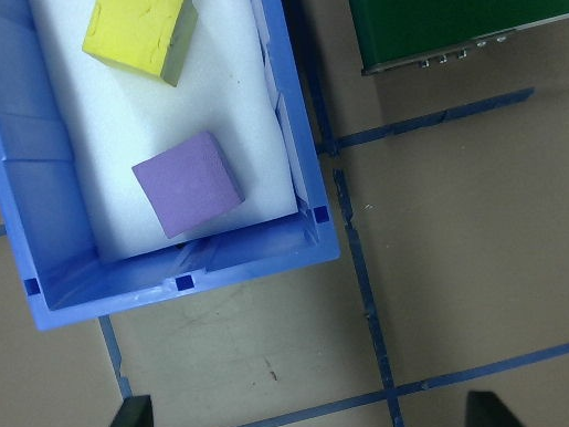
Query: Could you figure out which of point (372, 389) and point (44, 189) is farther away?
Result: point (372, 389)
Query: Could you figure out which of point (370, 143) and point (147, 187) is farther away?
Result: point (370, 143)
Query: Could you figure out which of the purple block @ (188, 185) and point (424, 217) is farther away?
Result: point (424, 217)
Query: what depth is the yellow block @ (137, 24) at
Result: 34.8 cm
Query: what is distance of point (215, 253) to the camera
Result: 36.9 cm
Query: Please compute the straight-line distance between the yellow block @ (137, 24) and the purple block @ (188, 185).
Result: 11.4 cm
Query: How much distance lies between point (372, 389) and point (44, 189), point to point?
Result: 33.5 cm
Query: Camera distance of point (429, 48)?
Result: 37.6 cm
